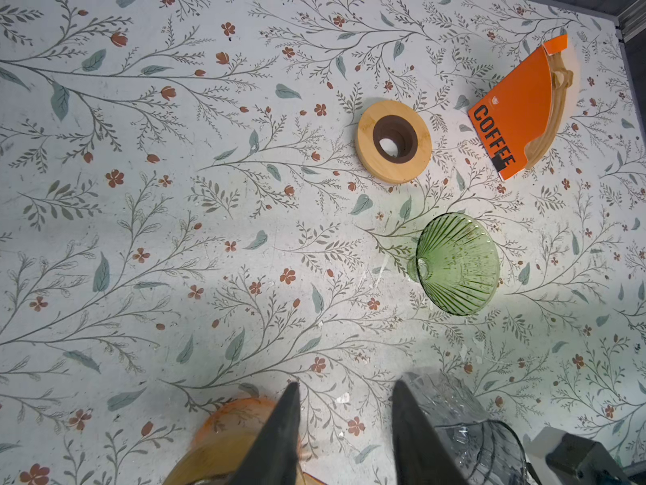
### quick check: pixel (586,196) or the brown paper coffee filters at (555,104) closer to cam? Use a full sentence.
The nearer to the camera, of pixel (586,196) and the brown paper coffee filters at (555,104), is the brown paper coffee filters at (555,104).

### Is pixel (141,431) or pixel (621,357) the nearer one? Use a full sentence.
Of the two, pixel (141,431) and pixel (621,357), the one nearest the camera is pixel (141,431).

### Is pixel (395,150) in excess of 0.2 m from the lens? Return a boolean.
true

### Straight-line distance, pixel (395,150) to the orange holder marked COFFEE at (510,122)? Roughly is fine. Use a full sentence.
The real-world distance between pixel (395,150) and the orange holder marked COFFEE at (510,122) is approximately 0.15 m.

